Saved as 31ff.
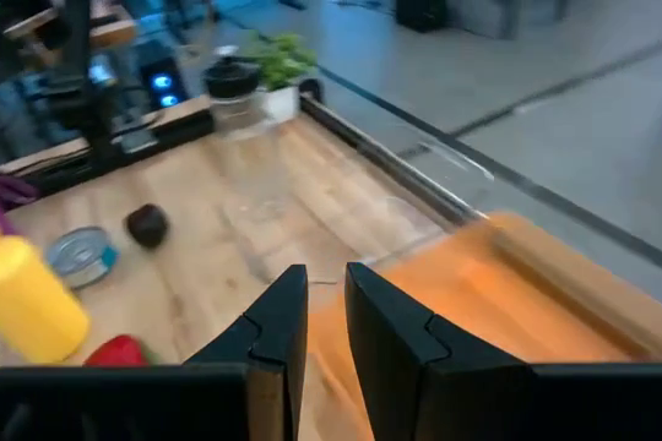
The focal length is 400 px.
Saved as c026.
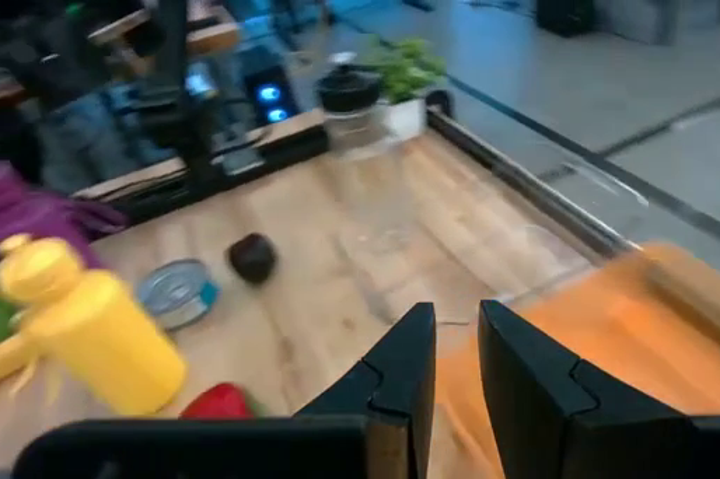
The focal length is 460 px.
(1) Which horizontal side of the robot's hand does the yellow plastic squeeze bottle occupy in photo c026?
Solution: Left
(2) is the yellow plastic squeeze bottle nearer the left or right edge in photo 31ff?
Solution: Left
